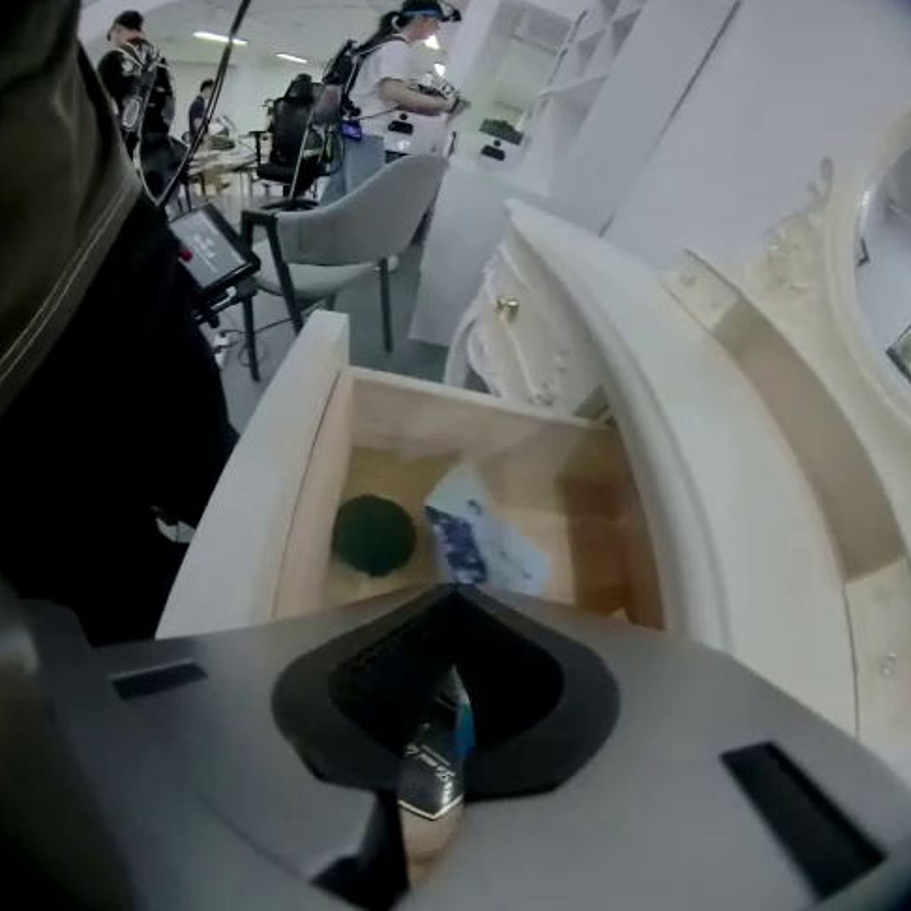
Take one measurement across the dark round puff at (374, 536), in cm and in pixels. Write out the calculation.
Real span ~ 5.3 cm
Opposite edges: (374, 495), (374, 576)
Span in the image = 576 - 495 = 81 px
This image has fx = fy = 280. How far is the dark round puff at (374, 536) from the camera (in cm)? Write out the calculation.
Depth = focal length * real span / span in the image = 280 * 5.3 / 81 = 18.3 cm
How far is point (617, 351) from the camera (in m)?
0.166
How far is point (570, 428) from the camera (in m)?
0.198
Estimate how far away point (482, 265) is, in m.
1.021
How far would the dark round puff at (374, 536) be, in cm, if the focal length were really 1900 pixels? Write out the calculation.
Depth = focal length * real span / span in the image = 1900 * 5.3 / 81 = 124.3 cm
